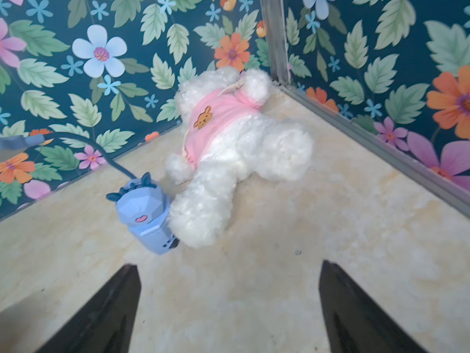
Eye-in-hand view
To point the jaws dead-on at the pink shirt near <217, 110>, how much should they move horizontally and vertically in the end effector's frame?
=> 0.006m to the left and 0.031m down
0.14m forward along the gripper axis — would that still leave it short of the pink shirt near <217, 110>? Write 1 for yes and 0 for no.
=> 1
